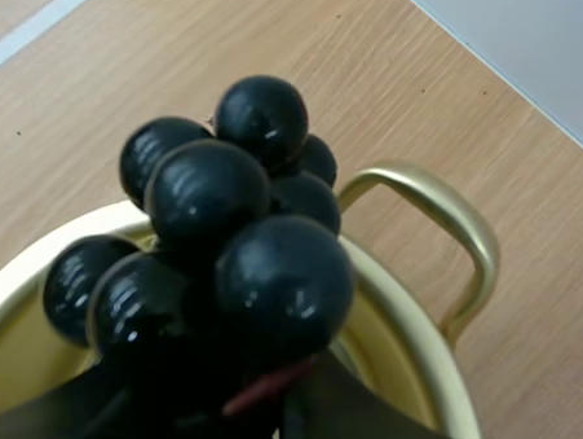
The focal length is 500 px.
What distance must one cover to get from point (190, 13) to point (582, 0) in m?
0.181

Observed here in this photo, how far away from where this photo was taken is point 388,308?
14.5cm

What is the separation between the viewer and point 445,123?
235 millimetres

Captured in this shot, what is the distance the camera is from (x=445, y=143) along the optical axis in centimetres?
23.3

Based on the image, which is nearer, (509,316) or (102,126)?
(509,316)

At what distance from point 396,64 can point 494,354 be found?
0.462ft

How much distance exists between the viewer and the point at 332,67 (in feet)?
0.805

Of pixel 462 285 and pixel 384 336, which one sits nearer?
pixel 384 336

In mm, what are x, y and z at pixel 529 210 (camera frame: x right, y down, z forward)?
(107, -4, 223)

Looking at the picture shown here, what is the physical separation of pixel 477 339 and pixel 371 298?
0.090m

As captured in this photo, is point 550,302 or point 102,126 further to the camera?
point 102,126

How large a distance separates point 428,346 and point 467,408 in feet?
0.062

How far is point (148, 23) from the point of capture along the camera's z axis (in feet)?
0.841

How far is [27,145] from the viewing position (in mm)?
244

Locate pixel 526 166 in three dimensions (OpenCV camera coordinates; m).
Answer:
(0.108, -0.024, 0.228)

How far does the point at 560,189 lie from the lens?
0.737 feet

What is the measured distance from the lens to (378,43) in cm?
24.7

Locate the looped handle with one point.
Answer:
(454, 235)
